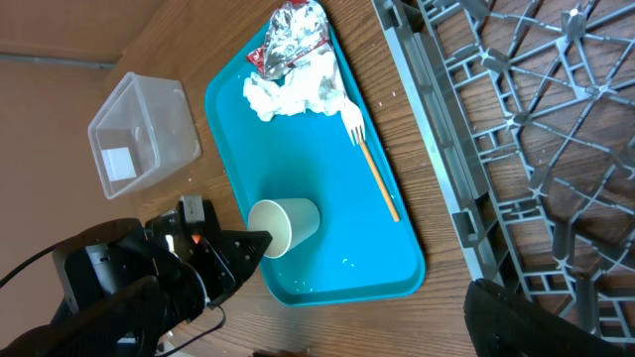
1. Estimate how far from the lens pixel column 516, row 113 is.
29 cm
2. Where along the depth axis is pixel column 576, row 52, counting from the camera?
26 cm
3. What's the range from the camera to pixel column 367, row 83?
39 cm
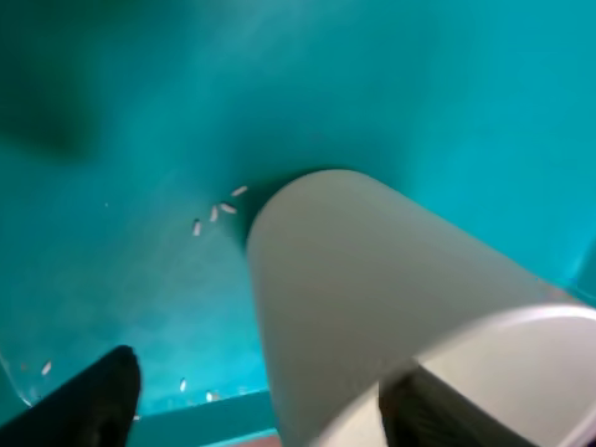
4. Estimate how far from the lens pixel column 569, row 417 is.
10 cm
5. Where along the depth axis is pixel column 361, row 117, counting from the camera?
14 cm
6. What's the range from the camera to pixel column 502, row 222?
18 cm
